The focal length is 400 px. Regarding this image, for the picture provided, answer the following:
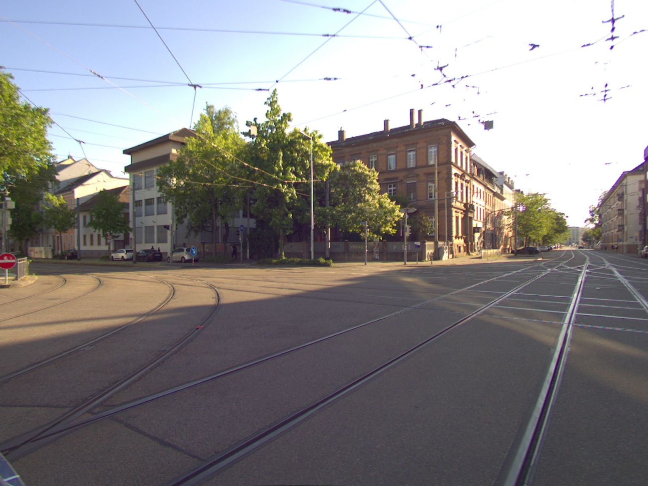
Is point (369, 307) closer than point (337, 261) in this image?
Yes

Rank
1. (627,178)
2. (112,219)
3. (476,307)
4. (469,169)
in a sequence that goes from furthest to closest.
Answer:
1. (627,178)
2. (469,169)
3. (112,219)
4. (476,307)

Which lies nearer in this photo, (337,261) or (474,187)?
(337,261)

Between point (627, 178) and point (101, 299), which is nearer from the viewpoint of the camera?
point (101, 299)

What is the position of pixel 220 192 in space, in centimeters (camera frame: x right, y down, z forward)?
(-954, -454, 3688)

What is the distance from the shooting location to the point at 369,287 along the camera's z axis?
1537 cm

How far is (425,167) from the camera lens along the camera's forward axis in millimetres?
50211

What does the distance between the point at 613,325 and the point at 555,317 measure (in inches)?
40.2

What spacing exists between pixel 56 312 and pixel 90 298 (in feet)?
10.4

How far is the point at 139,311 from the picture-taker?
965 centimetres

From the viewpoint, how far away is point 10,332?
7.17 meters

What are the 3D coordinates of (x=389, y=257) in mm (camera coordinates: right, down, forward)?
(6107, 1294, 38186)

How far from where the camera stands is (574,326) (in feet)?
25.5

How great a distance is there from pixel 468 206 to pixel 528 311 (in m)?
47.8

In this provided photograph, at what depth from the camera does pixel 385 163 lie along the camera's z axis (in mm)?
53650

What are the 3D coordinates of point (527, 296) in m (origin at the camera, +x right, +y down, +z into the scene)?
(5.96, 1.53, 12.28)

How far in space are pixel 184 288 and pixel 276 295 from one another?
4.67 m

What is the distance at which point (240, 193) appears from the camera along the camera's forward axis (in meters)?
35.2

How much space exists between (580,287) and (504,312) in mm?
7003

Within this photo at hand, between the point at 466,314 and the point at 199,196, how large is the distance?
32446mm

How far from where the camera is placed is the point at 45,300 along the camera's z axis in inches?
477

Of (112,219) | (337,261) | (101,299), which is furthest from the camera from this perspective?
(112,219)

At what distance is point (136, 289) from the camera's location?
15.5 m
